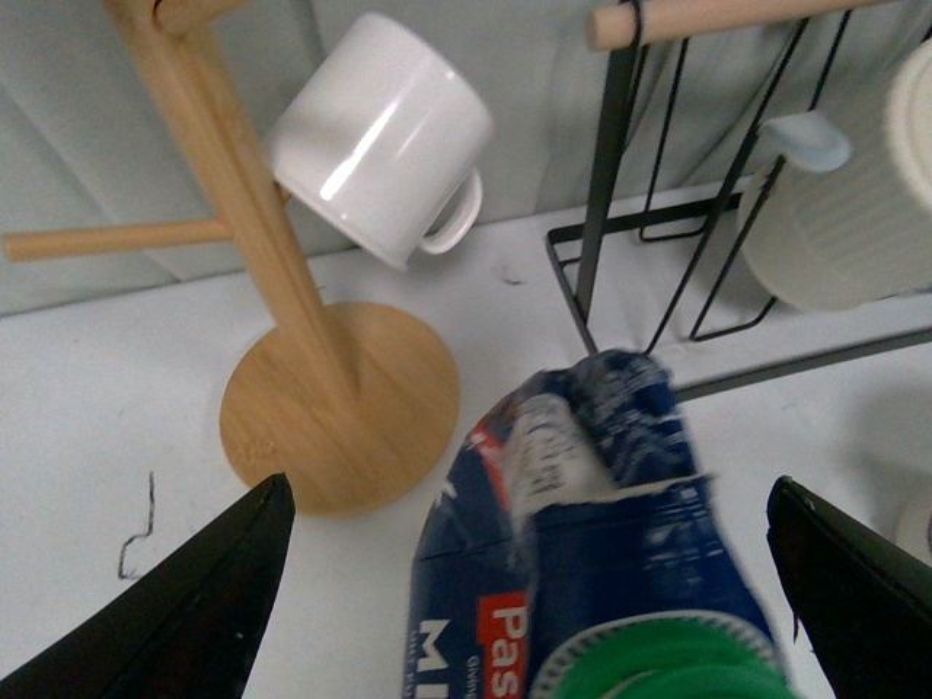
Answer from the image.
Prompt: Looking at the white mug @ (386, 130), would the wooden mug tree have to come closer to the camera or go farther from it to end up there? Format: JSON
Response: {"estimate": "closer"}

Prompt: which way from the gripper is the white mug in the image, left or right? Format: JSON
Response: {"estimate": "left"}

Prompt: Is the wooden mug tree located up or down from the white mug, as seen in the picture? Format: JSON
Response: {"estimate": "down"}

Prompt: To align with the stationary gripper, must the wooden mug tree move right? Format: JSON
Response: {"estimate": true}

